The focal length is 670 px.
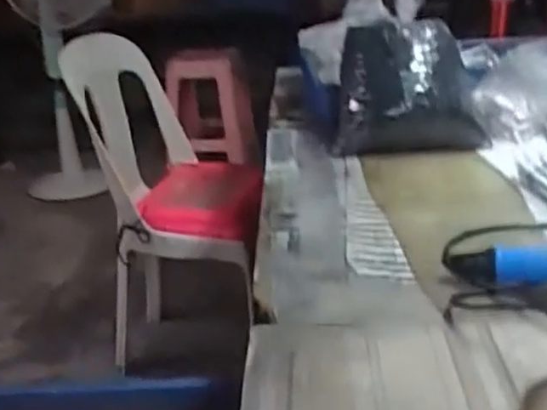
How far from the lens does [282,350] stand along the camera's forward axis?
1.950ft

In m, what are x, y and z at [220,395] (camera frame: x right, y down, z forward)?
(-0.056, 0.202, 0.713)

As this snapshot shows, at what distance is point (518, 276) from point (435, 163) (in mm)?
430

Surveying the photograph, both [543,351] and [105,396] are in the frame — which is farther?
[105,396]

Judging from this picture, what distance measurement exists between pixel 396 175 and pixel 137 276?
118.8cm

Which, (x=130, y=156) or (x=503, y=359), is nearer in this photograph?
(x=503, y=359)

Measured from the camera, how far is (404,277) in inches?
28.24

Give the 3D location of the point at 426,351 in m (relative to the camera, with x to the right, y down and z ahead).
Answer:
(0.134, 0.129, 0.585)

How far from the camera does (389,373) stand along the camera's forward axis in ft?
1.84

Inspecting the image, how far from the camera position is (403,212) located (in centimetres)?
85.1

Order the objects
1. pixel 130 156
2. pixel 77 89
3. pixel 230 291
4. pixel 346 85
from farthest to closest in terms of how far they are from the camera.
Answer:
pixel 230 291 → pixel 130 156 → pixel 77 89 → pixel 346 85

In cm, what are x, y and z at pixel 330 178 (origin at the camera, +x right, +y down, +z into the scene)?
(8.6, -4.1, 102.2)

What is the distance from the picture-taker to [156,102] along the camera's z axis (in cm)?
178.9

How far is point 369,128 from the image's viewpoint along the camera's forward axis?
1104 millimetres

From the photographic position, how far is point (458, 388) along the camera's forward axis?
530 mm

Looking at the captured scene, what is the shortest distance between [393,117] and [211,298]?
42.43 inches

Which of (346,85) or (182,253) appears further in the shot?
(182,253)

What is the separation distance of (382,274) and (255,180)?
95.7 centimetres

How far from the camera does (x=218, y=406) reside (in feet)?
2.36

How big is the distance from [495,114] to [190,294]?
1.15 m

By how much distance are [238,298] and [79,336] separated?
49.4 centimetres

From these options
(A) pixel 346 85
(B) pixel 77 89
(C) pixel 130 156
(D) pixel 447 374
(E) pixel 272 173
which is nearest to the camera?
(D) pixel 447 374

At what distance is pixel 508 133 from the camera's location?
1.14 metres
